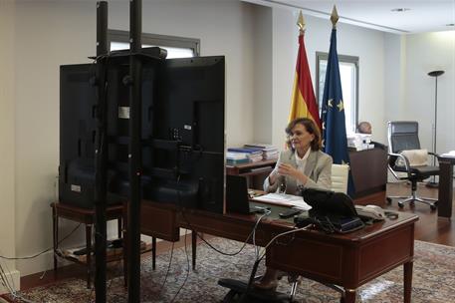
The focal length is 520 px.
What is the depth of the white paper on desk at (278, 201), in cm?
315.8
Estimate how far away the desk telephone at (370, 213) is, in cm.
268.6
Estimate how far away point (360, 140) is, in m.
6.484
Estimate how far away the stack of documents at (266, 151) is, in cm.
541.0
